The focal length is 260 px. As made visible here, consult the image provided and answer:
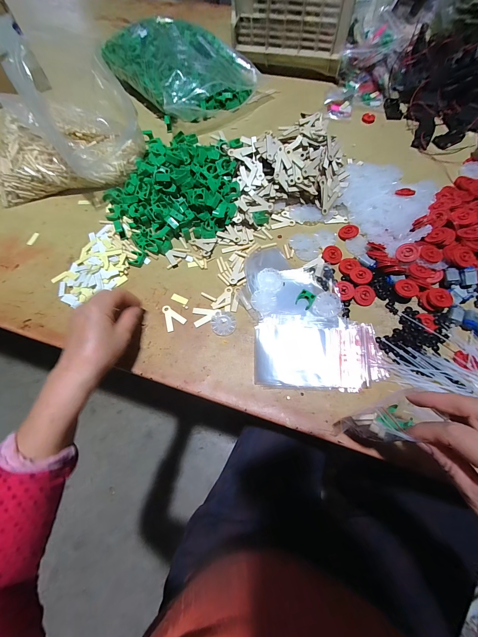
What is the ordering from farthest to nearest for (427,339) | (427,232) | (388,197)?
(388,197) → (427,232) → (427,339)

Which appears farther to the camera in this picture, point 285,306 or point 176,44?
point 176,44

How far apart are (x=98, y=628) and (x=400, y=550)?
2.878 ft

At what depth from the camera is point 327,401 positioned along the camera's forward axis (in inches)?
13.55

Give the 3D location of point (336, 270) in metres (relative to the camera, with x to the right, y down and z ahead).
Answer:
(0.163, -0.080, 0.426)

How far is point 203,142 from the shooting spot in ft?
1.853

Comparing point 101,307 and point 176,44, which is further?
point 176,44

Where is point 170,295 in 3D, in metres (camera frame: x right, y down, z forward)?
(-0.112, -0.037, 0.417)

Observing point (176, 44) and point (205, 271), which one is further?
point (176, 44)

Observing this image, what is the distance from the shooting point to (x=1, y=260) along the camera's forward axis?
0.448 meters

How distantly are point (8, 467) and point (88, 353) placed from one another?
12.3cm

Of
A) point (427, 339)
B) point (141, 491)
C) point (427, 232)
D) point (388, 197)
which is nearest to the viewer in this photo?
point (427, 339)

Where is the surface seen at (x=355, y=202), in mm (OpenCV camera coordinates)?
(207, -206, 456)

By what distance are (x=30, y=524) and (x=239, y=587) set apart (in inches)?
8.23

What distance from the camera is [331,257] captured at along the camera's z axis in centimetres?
43.2

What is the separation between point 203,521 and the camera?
392mm

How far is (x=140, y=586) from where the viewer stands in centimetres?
78.7

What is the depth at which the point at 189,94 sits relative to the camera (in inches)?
20.63

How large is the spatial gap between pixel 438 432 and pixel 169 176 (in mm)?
494

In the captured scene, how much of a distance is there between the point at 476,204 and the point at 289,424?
499mm

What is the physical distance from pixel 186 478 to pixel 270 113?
1.150m

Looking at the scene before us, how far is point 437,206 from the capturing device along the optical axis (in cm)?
45.3

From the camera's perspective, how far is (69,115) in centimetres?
51.3
